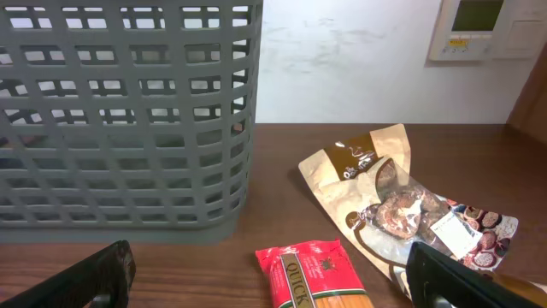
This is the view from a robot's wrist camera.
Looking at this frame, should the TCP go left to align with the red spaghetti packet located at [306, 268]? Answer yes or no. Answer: No.
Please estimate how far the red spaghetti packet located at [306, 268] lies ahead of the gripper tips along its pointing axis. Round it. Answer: 5 inches.
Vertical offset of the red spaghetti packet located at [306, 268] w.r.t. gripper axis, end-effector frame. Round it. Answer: 5 inches down.
